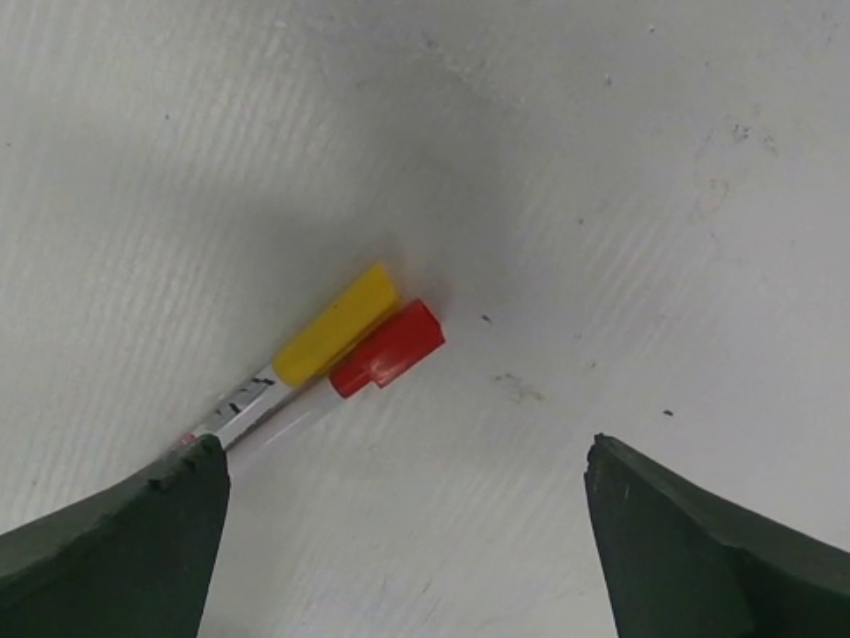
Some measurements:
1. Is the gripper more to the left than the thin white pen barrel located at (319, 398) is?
no
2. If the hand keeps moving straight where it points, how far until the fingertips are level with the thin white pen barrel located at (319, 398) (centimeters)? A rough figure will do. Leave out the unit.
4
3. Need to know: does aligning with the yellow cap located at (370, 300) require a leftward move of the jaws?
yes
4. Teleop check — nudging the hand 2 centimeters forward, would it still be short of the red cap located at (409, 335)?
yes
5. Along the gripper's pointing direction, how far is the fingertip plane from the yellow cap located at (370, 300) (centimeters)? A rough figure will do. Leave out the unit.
5
